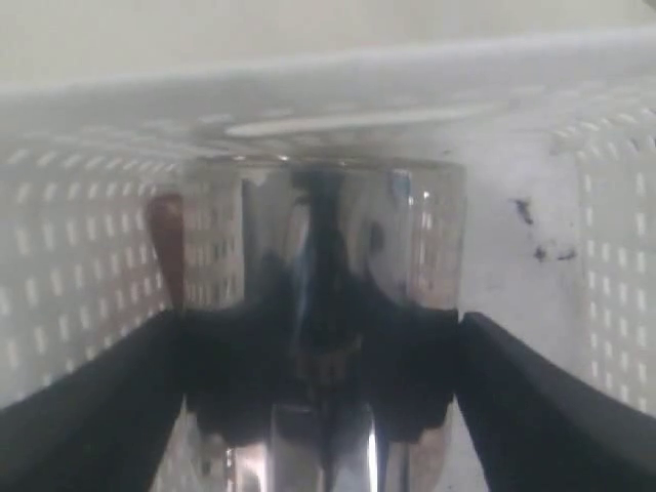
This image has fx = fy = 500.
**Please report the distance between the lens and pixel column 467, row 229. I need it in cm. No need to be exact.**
16 centimeters

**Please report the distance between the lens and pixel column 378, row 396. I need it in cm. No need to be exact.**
10 centimeters

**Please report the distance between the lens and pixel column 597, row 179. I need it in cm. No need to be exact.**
15 centimeters

